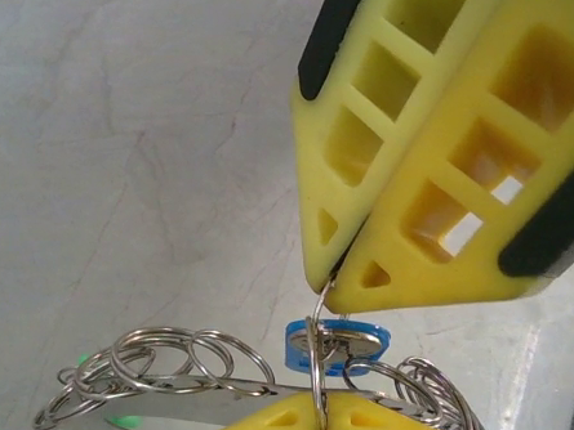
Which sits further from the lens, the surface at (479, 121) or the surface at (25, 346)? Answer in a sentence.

The surface at (25, 346) is further away.

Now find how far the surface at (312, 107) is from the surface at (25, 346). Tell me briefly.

About 22.3cm apart.

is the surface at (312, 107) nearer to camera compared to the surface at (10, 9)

Yes

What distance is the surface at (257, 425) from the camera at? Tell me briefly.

Somewhere near 7.7cm.

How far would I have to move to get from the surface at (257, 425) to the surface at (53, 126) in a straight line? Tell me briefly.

About 28.1cm.

